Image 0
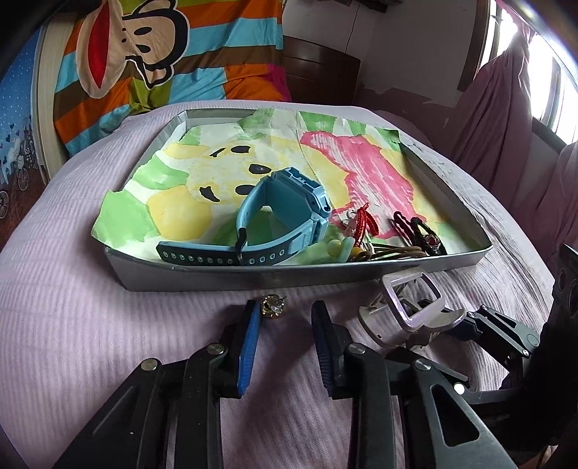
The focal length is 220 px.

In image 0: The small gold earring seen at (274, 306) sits 0.118 metres from the camera.
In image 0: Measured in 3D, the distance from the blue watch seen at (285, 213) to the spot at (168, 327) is 0.101 metres.
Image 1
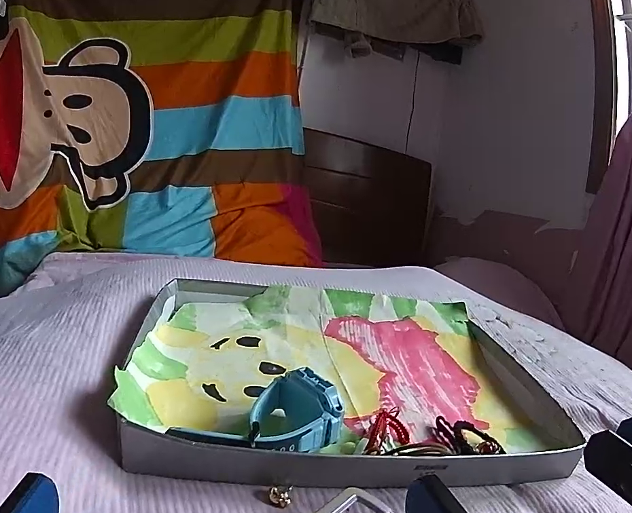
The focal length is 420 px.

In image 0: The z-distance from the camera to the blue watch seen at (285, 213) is 0.148 metres.
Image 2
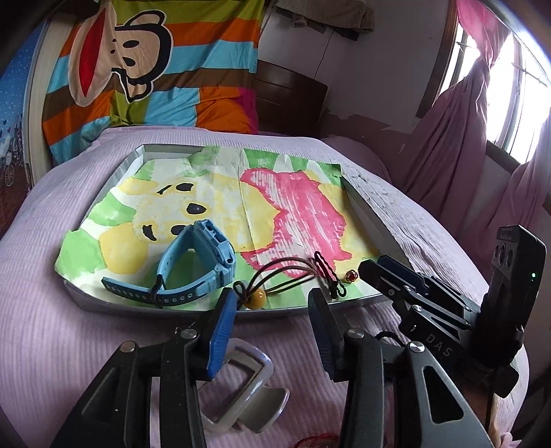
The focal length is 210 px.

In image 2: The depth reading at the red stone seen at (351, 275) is 0.211 metres.
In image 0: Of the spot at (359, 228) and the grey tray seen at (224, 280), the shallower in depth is the grey tray seen at (224, 280).
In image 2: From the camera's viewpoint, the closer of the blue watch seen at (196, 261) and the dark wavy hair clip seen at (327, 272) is the blue watch.
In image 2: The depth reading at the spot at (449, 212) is 0.693 metres.
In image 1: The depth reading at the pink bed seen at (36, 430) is 0.165 metres.
